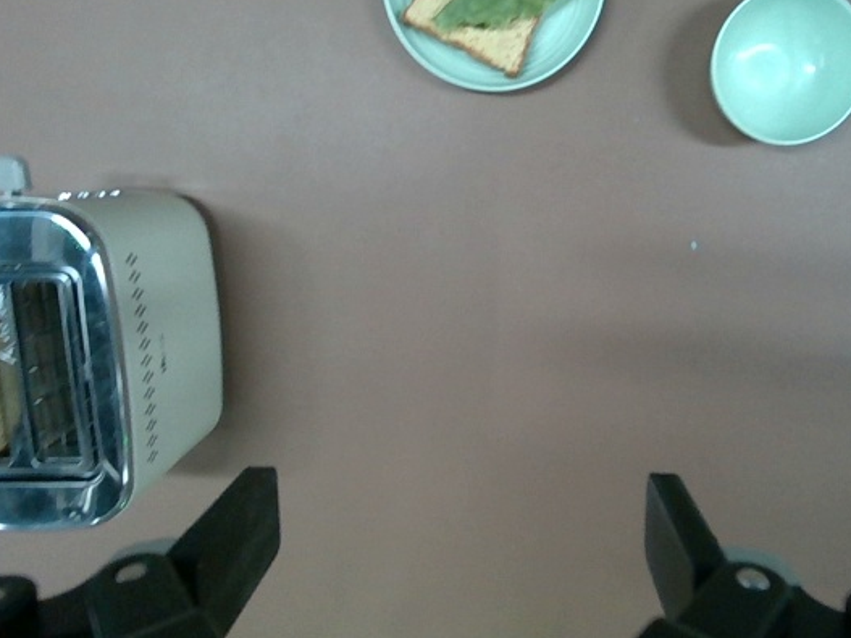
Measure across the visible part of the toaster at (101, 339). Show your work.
Physical size ≈ 25.8 cm
Endpoints: (101, 191), (101, 522)
Size in pixels = 522 − 191 = 331 px
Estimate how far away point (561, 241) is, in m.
0.61
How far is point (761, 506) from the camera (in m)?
0.65
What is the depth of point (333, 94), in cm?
59.3
